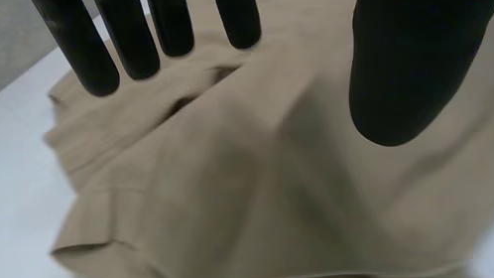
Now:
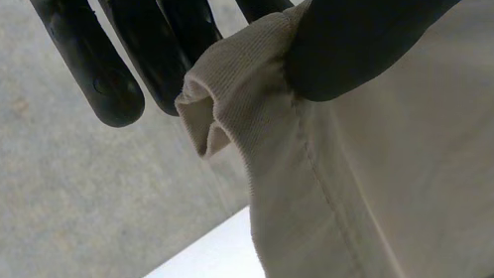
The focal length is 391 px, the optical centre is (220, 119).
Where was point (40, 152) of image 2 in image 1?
out of view
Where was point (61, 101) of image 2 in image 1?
out of view
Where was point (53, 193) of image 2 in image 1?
out of view
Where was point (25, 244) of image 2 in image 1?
out of view
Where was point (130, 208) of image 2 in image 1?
out of view
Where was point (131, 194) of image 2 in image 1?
out of view
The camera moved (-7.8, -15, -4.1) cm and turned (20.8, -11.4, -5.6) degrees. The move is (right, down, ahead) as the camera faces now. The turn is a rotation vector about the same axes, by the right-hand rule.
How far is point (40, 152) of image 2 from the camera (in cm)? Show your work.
Same point in image 1: out of view, so can't triangulate
Depth by eye ≈ 71.6 cm
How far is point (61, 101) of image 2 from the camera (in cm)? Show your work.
Same point in image 1: out of view, so can't triangulate
Depth by eye ≈ 72.8 cm
